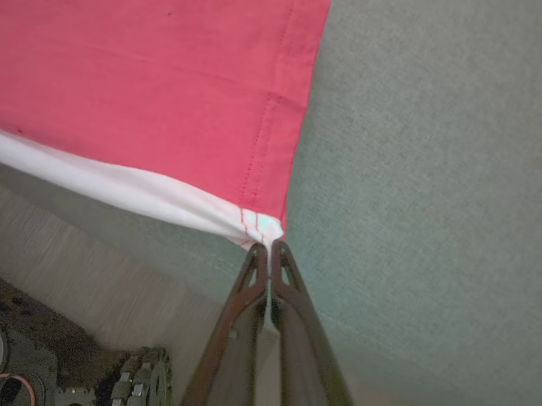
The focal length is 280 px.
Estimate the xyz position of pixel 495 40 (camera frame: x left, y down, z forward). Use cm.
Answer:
(-19.3, -13.9, 24.6)

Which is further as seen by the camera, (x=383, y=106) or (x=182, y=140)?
(x=383, y=106)

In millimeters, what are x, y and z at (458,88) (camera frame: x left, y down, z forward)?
(-148, -90, 226)

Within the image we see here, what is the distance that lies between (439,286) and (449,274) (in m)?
0.012

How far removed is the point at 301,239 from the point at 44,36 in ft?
0.716

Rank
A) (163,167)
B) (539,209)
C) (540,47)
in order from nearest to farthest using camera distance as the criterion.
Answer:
1. (163,167)
2. (539,209)
3. (540,47)

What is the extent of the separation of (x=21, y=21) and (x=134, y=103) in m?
0.101

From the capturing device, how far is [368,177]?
201mm

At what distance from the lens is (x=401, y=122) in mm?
212

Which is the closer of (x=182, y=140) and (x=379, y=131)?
(x=182, y=140)

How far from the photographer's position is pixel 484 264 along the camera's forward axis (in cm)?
20.1

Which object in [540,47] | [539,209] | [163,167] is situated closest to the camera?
[163,167]

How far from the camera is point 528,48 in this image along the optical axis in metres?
0.252

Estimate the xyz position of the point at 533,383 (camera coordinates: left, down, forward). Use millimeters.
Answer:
(-194, 132, 189)

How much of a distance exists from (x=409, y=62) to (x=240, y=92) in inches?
5.44

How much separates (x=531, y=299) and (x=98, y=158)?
0.317 m

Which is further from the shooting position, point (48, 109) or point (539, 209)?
point (539, 209)

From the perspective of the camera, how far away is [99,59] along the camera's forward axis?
182 mm

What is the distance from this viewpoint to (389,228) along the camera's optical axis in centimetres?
19.7

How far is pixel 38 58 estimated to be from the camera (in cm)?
17.9

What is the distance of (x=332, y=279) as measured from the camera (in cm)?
18.9

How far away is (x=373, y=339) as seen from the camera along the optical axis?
18.5 cm

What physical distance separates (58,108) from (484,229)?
0.992 ft
